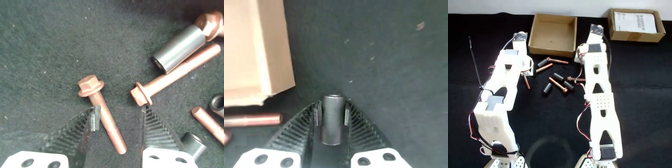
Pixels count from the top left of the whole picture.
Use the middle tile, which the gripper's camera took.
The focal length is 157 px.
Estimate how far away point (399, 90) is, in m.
0.126
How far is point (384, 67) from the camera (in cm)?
12.5
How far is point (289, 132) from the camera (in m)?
0.094
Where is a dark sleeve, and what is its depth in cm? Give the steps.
Position in the image: (331, 118)
Endpoints: (332, 145), (333, 94)
Apparent span = sqrt((333 - 332)^2 + (145 - 94)^2) = 51 px
Real span: about 4.1 cm
Depth = focal length * real span / apparent span = 157 * 4.1 / 51 = 12.6 cm
